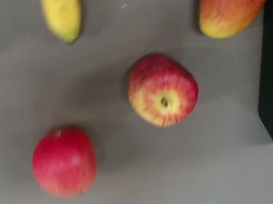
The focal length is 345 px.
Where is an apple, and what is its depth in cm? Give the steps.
Pixel: (163, 91)
Endpoints: (132, 67), (189, 114)
Apparent size = √((189 − 132)² + (114 − 67)²) = 74 px
Actual size ≈ 7.7 cm
Depth = focal length × actual size ÷ apparent size = 345 × 7.7 ÷ 74 = 35.9 cm
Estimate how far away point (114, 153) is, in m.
0.449
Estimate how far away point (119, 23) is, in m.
0.367
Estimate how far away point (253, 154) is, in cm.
45.6
